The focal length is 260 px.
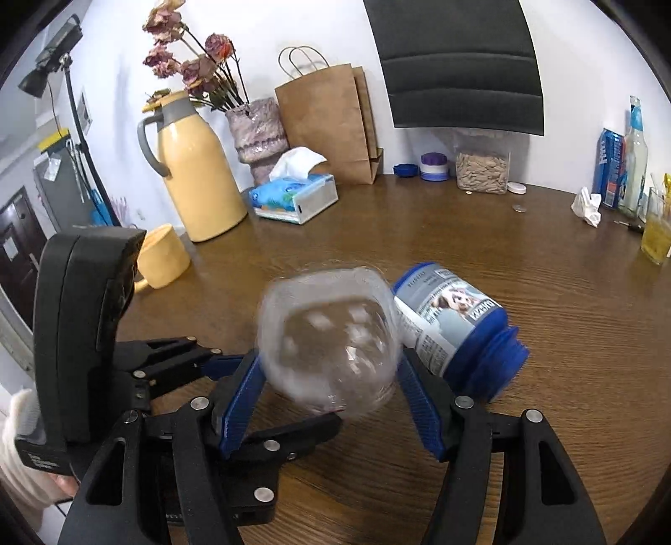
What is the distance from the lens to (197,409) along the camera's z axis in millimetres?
69

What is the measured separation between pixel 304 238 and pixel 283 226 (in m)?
0.07

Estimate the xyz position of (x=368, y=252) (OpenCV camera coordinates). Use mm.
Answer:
(44, -39, 309)

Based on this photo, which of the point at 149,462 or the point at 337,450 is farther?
the point at 337,450

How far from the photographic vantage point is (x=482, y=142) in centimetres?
33.2

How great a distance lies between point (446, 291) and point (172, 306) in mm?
345

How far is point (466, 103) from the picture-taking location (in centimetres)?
26.8

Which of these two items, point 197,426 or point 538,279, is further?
point 538,279

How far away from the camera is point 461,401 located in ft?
0.24

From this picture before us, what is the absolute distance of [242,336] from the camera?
245 millimetres

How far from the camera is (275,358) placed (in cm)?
10.8

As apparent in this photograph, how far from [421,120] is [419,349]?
1.177 ft

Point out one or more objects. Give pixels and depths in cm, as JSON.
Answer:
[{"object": "tissue box", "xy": [295, 196], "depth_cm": 38.0}, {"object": "cup", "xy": [331, 340], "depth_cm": 10.8}, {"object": "blue-capped jar", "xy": [456, 327], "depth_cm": 12.9}]

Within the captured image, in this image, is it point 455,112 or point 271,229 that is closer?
point 455,112

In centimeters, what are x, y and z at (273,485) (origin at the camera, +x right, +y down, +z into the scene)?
(-2.1, 7.3, 7.1)

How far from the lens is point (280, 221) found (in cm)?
44.2

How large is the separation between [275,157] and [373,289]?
0.54 m

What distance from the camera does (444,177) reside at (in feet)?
1.45
